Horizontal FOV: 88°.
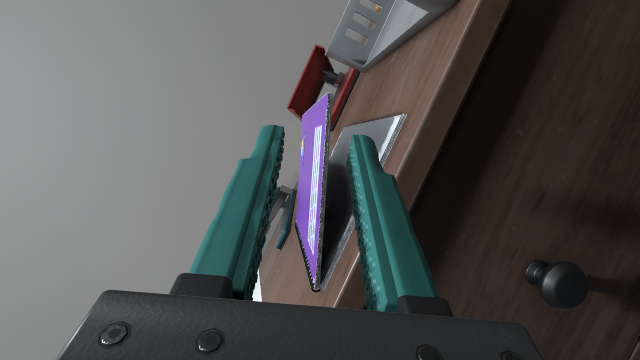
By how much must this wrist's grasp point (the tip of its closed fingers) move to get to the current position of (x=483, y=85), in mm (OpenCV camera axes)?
(115, -48, 62)

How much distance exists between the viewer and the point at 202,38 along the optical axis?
672mm

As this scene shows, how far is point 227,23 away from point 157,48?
0.148 metres

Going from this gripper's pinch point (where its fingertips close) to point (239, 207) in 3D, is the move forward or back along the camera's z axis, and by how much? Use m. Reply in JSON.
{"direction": "back", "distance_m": 0.066}

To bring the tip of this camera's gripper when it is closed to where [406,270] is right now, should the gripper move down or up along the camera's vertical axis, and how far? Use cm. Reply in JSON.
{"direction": "down", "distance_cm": 4.1}

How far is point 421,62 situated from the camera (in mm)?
263

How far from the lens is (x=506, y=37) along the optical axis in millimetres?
228

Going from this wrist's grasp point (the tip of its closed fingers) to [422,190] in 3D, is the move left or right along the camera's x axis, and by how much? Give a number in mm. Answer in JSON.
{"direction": "right", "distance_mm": 73}

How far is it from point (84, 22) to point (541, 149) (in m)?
0.787

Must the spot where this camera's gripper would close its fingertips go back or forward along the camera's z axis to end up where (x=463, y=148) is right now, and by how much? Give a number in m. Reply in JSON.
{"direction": "forward", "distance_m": 0.065}

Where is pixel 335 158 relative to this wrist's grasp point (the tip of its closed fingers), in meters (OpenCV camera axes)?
(0.021, -0.009, 0.236)

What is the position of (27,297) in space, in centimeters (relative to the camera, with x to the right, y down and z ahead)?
(-60.1, 24.2, 68.0)

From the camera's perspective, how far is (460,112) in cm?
22.9

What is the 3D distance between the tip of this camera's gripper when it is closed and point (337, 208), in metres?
0.139

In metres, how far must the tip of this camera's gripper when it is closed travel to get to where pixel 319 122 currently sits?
0.104

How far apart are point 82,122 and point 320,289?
0.653 m

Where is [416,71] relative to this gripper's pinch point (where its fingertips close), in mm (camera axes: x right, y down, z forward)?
(79, -70, 98)

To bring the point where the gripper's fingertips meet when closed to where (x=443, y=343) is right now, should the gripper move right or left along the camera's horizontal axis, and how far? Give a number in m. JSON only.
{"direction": "right", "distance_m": 0.024}

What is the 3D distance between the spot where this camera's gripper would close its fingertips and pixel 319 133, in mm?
99

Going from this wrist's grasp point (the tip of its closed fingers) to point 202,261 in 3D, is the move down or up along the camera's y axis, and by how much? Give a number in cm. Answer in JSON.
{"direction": "down", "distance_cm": 3.8}
